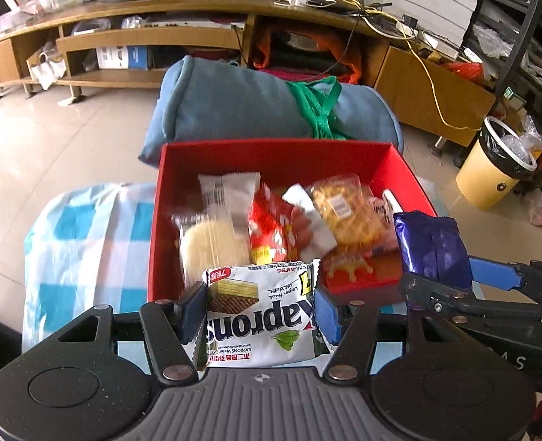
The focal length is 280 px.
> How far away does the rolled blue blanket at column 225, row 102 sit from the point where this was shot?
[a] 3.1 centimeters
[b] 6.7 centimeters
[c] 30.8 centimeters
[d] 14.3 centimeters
c
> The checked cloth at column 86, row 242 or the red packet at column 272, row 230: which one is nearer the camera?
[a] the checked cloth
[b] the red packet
b
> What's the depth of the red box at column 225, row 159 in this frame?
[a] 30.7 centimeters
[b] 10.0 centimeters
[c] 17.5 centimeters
a
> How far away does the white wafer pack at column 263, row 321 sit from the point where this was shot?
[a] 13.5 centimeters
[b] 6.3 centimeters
a
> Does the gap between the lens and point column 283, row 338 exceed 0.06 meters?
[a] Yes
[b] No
a
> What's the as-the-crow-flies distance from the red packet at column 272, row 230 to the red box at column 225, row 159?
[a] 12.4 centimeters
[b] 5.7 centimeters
a
